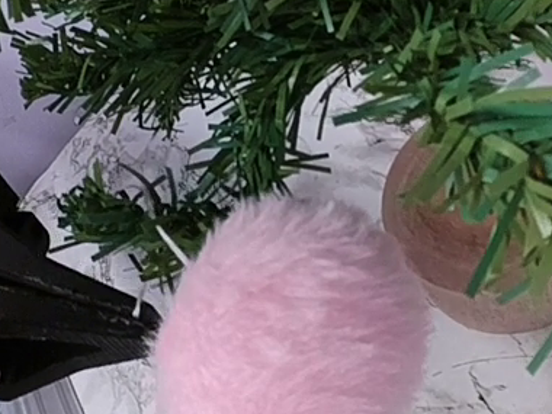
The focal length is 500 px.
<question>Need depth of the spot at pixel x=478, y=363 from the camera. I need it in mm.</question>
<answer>213mm</answer>
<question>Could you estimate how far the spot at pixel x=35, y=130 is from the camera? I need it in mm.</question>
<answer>673mm</answer>
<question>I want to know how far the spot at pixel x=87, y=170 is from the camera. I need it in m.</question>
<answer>0.573m</answer>
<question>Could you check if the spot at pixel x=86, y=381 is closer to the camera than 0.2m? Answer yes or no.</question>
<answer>No</answer>
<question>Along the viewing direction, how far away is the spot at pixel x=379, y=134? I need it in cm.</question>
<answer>33.0cm</answer>
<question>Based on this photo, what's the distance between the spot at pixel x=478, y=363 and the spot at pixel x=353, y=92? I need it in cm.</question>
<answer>22.8cm</answer>
